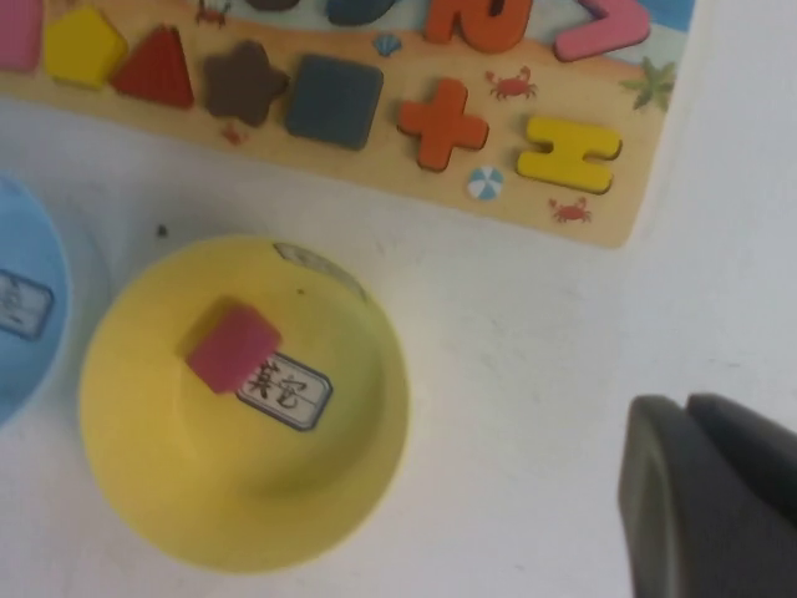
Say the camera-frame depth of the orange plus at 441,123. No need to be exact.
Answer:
about 29 centimetres
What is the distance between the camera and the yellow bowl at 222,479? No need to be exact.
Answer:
about 31 centimetres
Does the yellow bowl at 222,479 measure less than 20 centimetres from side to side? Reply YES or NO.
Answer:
YES
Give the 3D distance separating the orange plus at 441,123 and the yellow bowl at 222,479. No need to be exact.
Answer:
about 17 centimetres
